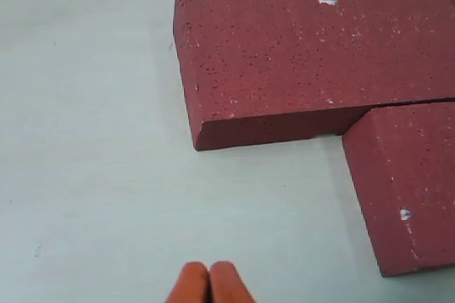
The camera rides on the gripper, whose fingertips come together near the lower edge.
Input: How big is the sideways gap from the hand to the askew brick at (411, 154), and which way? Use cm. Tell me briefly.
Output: That's 14.6 cm to the right.
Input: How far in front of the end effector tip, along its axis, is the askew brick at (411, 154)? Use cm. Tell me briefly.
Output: Something like 18.7 cm.
